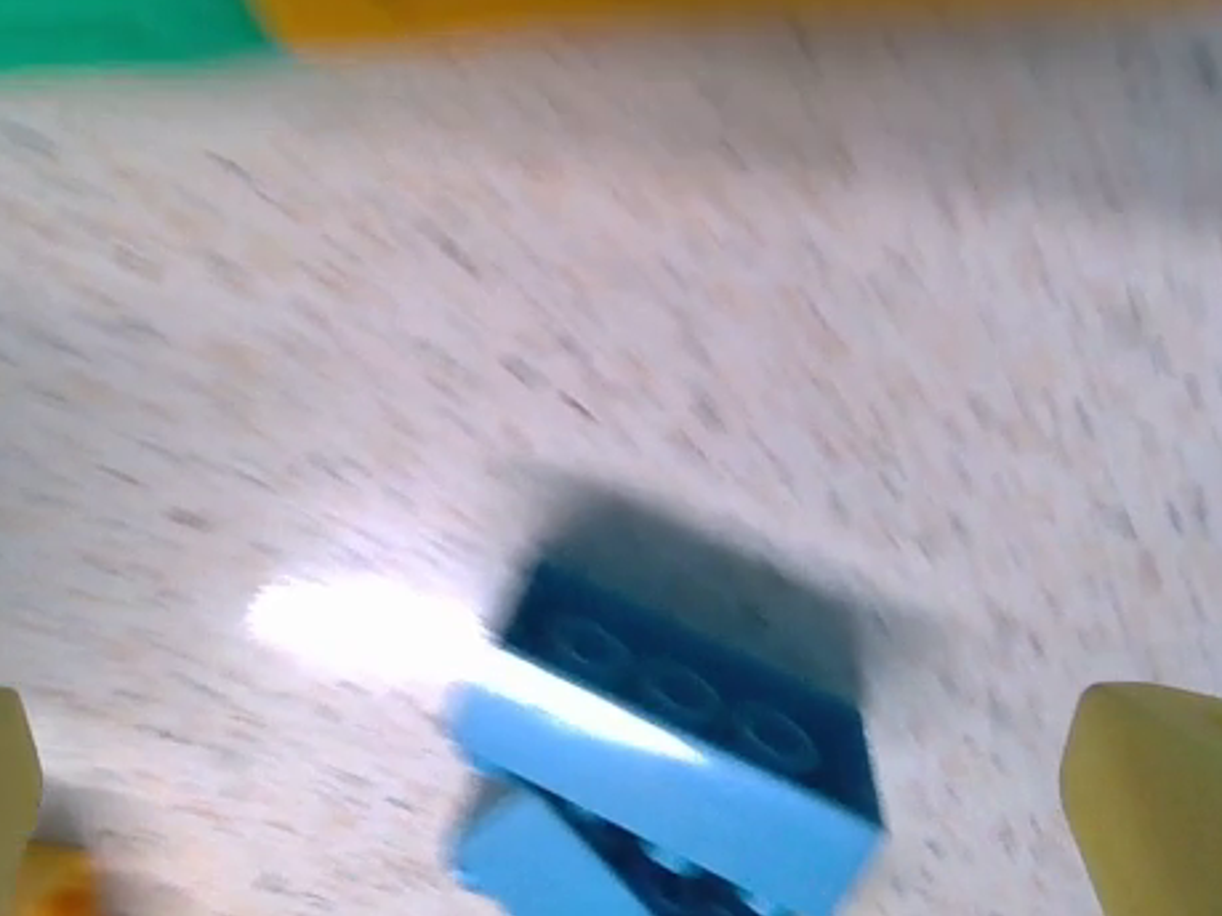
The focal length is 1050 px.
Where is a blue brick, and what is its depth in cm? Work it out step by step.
Position in the image: (608, 706)
Opposite edges: (490, 658), (878, 841)
Apparent span = √((878 - 490)² + (841 - 658)²) = 429 px
Physical span ≈ 6.1 cm
Depth = focal length × physical span / apparent span = 1050 × 6.1 / 429 = 14.9 cm
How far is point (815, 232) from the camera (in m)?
0.162
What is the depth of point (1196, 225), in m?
0.151
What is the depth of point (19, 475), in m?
0.201
